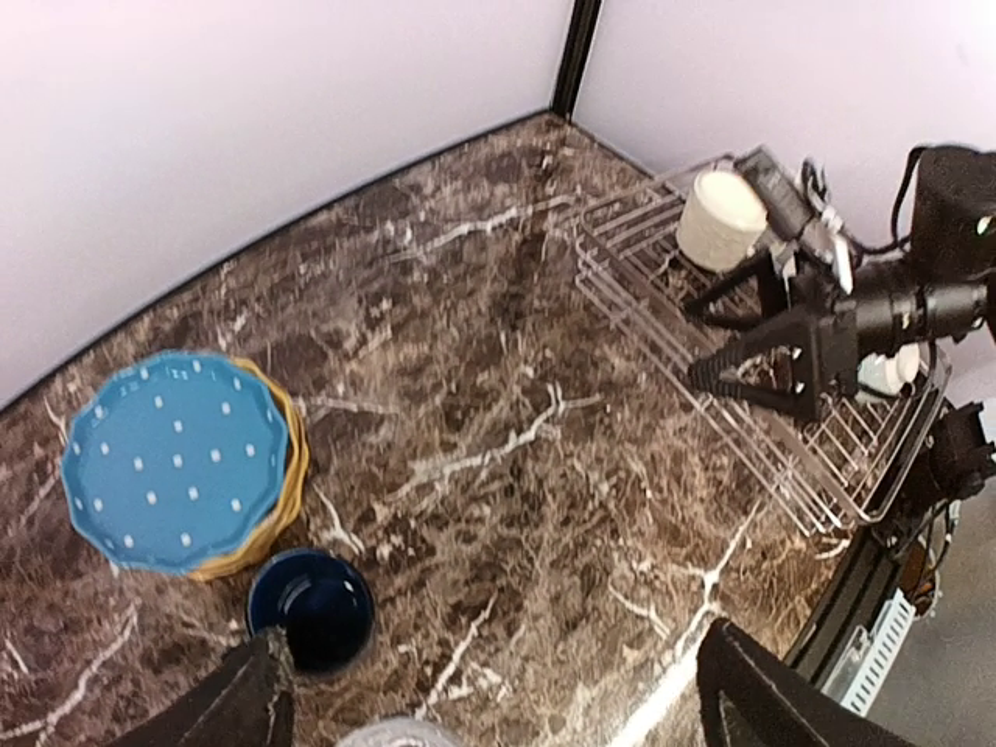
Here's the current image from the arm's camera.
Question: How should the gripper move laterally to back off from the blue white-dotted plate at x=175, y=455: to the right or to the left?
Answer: Right.

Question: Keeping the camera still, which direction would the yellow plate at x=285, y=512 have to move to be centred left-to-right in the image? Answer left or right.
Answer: Right.

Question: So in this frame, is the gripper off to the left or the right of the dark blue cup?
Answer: Right.

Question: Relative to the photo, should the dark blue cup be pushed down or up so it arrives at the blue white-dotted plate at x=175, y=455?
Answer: Up.

